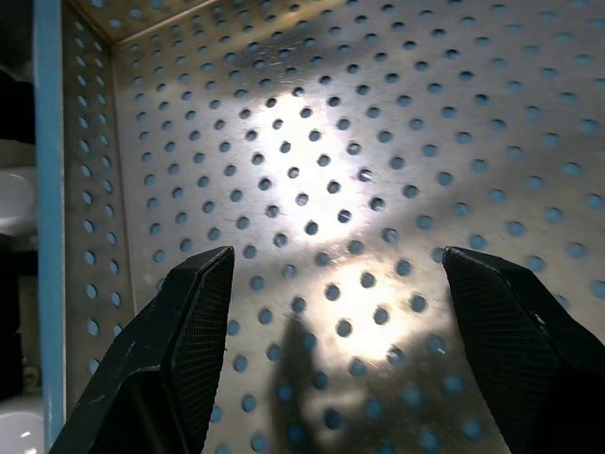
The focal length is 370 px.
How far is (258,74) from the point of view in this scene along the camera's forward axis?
0.634 ft

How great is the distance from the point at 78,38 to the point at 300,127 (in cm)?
13.2

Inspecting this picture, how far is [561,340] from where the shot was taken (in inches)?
2.38

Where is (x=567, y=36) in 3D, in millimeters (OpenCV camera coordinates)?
(111, -80, 153)

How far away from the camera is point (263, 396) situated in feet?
0.45

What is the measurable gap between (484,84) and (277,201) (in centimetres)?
10.1

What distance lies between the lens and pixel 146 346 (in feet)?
0.20

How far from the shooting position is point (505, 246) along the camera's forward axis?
0.14 meters

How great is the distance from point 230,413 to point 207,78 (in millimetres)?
163

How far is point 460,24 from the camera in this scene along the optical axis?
168 mm

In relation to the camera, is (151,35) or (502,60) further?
(151,35)

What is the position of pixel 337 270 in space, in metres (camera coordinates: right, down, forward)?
(0.015, 0.016, 0.147)

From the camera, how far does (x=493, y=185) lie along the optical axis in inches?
5.62

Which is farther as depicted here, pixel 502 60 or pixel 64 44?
pixel 64 44

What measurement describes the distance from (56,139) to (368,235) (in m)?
0.16

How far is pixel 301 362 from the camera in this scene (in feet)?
0.46

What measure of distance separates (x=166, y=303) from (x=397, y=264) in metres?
0.10

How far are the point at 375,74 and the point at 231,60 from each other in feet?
0.26

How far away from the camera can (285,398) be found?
13.6 cm

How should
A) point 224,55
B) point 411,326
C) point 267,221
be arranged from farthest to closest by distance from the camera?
point 224,55 > point 267,221 > point 411,326

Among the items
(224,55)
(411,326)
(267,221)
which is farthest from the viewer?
(224,55)

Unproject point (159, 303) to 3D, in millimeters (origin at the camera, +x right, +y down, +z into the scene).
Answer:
(-26, 14, 71)

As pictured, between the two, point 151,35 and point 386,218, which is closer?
point 386,218
